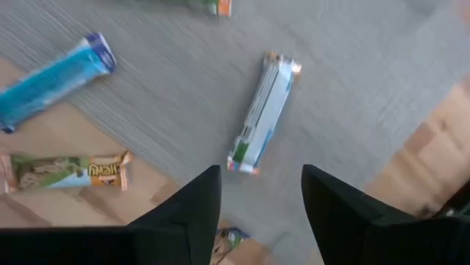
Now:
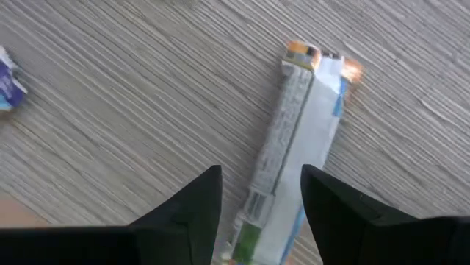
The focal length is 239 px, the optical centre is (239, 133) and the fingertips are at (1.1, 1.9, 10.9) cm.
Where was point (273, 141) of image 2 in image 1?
[257, 101]
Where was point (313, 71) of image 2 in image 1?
[278, 68]
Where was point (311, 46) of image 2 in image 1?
[278, 55]
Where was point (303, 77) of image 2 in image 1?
[273, 71]
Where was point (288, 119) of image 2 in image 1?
[264, 91]
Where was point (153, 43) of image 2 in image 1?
[195, 44]
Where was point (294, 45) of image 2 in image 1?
[270, 53]
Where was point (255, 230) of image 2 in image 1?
[245, 145]
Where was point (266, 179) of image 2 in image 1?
[253, 119]
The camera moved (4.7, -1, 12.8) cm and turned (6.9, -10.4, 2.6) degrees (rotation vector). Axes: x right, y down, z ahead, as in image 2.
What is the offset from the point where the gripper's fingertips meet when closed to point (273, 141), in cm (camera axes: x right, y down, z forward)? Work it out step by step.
Same point in image 1: (257, 101)
Lens distortion: small
Without the rotation = (257, 101) rotated by (-6.9, 10.4, -2.6) degrees = (301, 128)
Parallax in x = 301 - 273 = 28 px
Pixels from centre = 301 - 239 = 62 px
Depth = (focal length * move right - pixels from centre * move ahead) / parallax = (239 * 4.7 - 62 * 12.8) / 28 = (1123.3 - 793.6) / 28 = 329.7 / 28 = 11.8 cm
Right of the camera = (x - centre x) * depth / focal length = (273 - 239) * 11.8 / 239 = 1.7 cm
Down from the camera = (y - centre y) * depth / focal length = (141 - 133) * 11.8 / 239 = 0.4 cm
Offset = (right, down, depth) - fingertips = (1.7, 0.4, 11.8) - (1.1, 1.9, 10.9) = (0.6, -1.5, 0.9) cm
Between the fingers? maybe
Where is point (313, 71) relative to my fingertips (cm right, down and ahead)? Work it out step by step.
Same point in image 1: (278, 68)
Lens distortion: small
Without the rotation = (278, 68) rotated by (-6.9, 10.4, -2.6) degrees = (320, 93)
Parallax in y = 93 - 71 = 22 px
Pixels from centre = 93 - 133 = -40 px
Depth = (focal length * move down - pixels from centre * move ahead) / parallax = (239 * (-1) - (-40) * 12.8) / 22 = (-239 - (-512)) / 22 = 273 / 22 = 12.4 cm
Right of the camera = (x - centre x) * depth / focal length = (313 - 239) * 12.4 / 239 = 3.8 cm
Down from the camera = (y - centre y) * depth / focal length = (71 - 133) * 12.4 / 239 = -3.2 cm
Offset = (right, down, depth) - fingertips = (3.8, -3.2, 12.4) - (1.1, 1.9, 10.9) = (2.7, -5.1, 1.5) cm
Between the fingers? no
